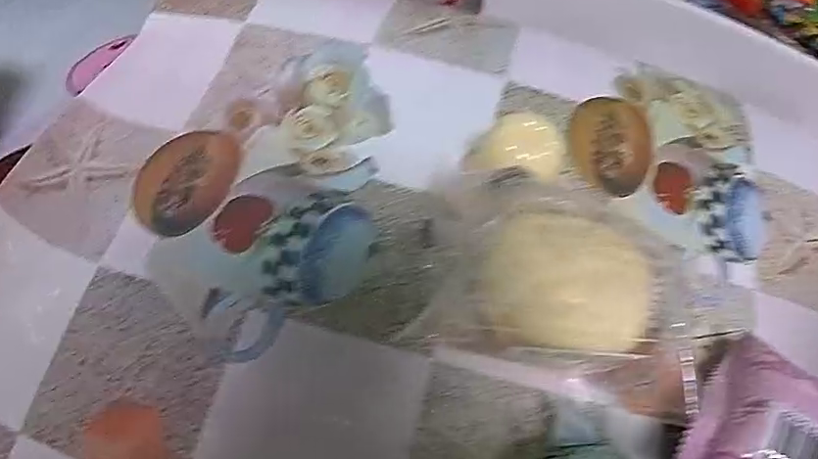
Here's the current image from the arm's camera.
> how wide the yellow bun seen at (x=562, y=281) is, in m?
0.051
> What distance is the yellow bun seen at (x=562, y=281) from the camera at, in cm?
16.6
